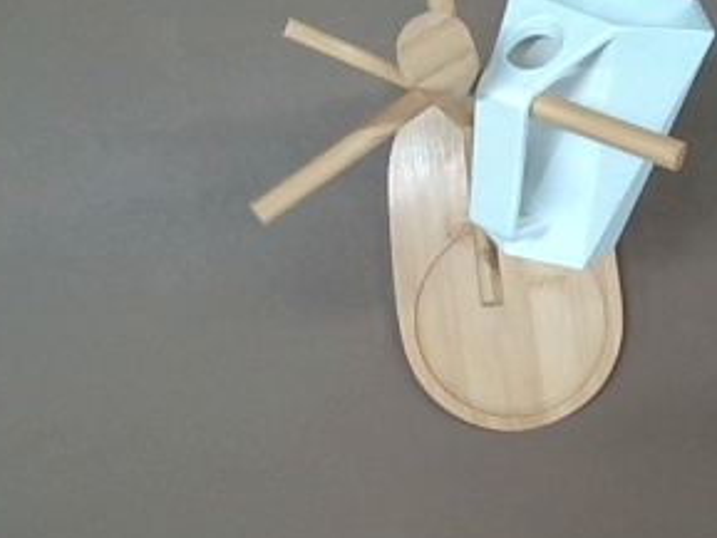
### Estimate how far from the lens the rack at (509,348) is. (in millimetres) Format: JSON
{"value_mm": 584}

### How much further from the camera does the point at (286,407) appear to be than the cup at (564,202) in millimetres? Format: JSON
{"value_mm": 251}

### How far into the scene is the point at (301,348), counting from the camera in millimetres? Format: JSON
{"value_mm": 618}

